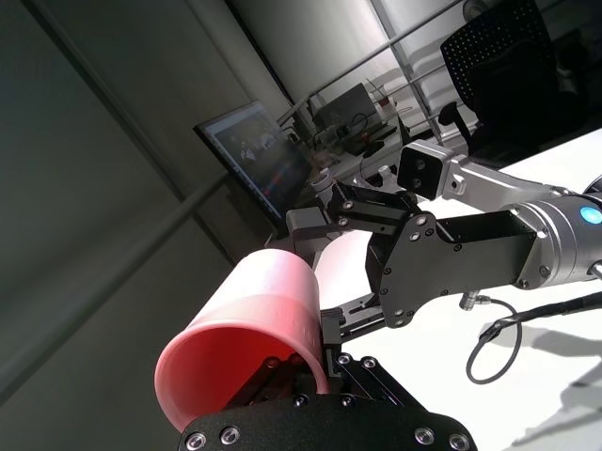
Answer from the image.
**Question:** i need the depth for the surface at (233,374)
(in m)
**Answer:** That's 0.181 meters.

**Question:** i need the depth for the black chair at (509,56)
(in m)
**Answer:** That's 1.727 meters.

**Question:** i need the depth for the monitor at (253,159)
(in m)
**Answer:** That's 1.140 meters.

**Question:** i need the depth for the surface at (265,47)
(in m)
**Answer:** That's 2.988 meters.

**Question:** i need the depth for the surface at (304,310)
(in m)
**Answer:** That's 0.157 meters.

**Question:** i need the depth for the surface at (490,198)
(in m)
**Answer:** That's 0.287 meters.

